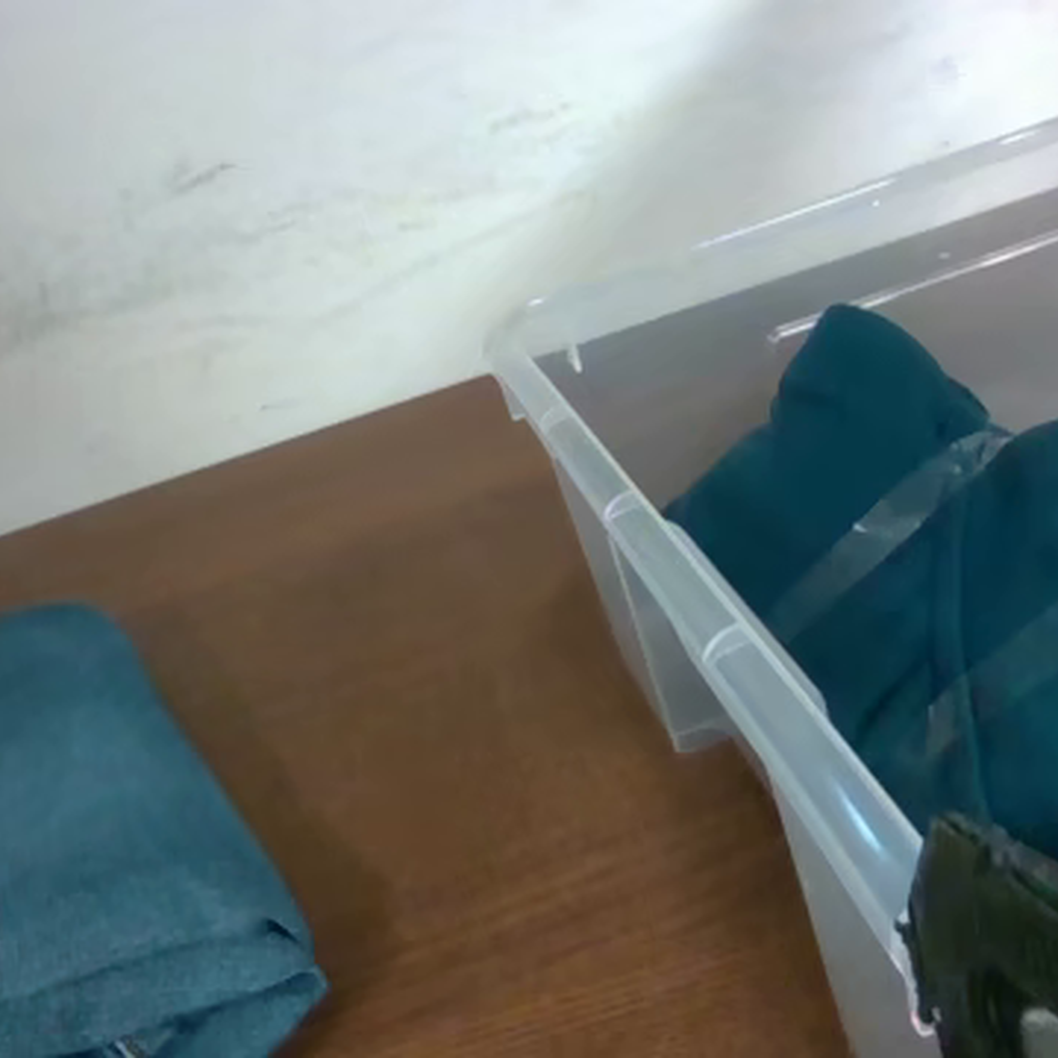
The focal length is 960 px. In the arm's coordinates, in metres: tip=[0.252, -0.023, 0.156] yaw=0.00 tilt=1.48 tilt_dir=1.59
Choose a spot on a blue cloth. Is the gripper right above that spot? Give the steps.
Blue cloth: pixel (16, 739)
Where the gripper would land: below the image
Error right in the image ≈ -0.190 m
Error up in the image ≈ 0.182 m
Image right, in the arm's axes = (cos(yaw), sin(yaw)) = (cos(0.00), sin(0.00)) = (1.000, 0.000)
Image up, in the arm's axes = (-sin(yaw), cos(yaw)) = (0.000, 1.000)
Move = error right * image right + error up * image up = -0.190 * (1.000, 0.000) + 0.182 * (0.000, 1.000) = (-0.190, 0.182) m
New position = tip + move = (0.252, -0.023) + (-0.190, 0.182) = (0.062, 0.159) m
Distance to move = sqrt((-0.190)^2 + 0.182^2) = 0.263 m
Lined up (within 0.02 m)? 0.263 >= 0.02, so no
